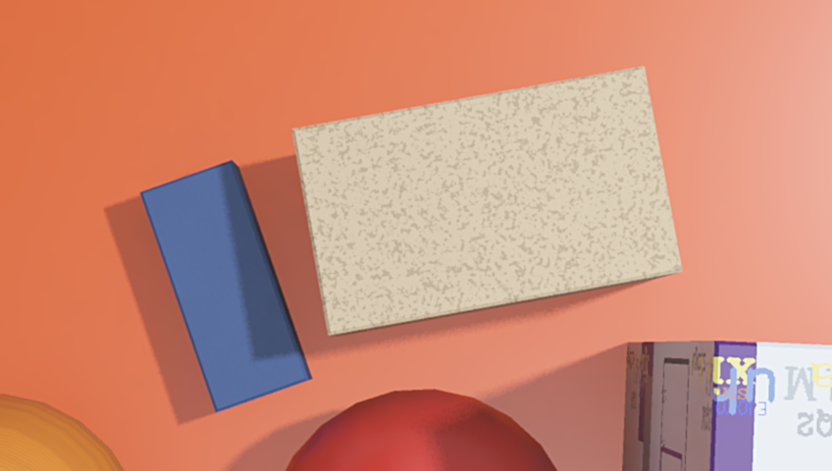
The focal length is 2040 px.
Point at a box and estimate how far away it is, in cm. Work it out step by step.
Position in the image: (487, 201)
Endpoints: (310, 233), (662, 170)
Span in pixels = sqrt((662 - 310)^2 + (233 - 170)^2) = 358 px
Real span: about 8.5 cm
Depth = focal length * real span / span in pixels = 2040 * 8.5 / 358 = 48.4 cm
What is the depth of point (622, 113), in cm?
48.7
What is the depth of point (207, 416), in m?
0.542
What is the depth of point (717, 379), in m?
0.382
